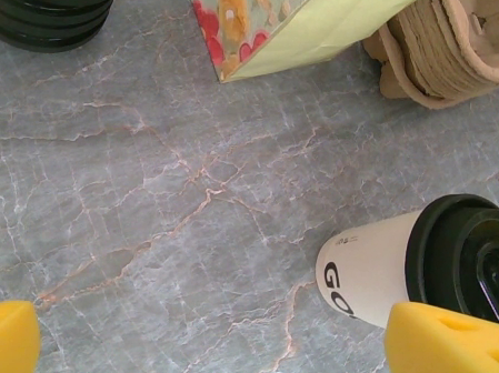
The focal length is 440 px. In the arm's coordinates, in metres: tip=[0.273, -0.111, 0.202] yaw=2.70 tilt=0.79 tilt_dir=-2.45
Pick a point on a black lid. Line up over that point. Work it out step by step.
Black lid: pixel (476, 263)
Spot straight below the gripper: (92, 289)
Gap right in the image ≈ 0.167 m
Gap up in the image ≈ 0.012 m
Image right, in the arm's axes = (cos(yaw), sin(yaw)) = (cos(2.70), sin(2.70)) = (-0.904, 0.427)
Image up, in the arm's axes = (-sin(yaw), cos(yaw)) = (-0.427, -0.904)
Move = gap right × image right + gap up × image up = 0.167 × (-0.904, 0.427) + 0.012 × (-0.427, -0.904) = (-0.156, 0.060) m
Target = tip + move = (0.273, -0.111) + (-0.156, 0.060) = (0.117, -0.051) m
Length of the move = √((-0.156)² + 0.060²) = 0.167 m
Lined up before moving (within 0.02 m)? 0.167 ≥ 0.02, so no
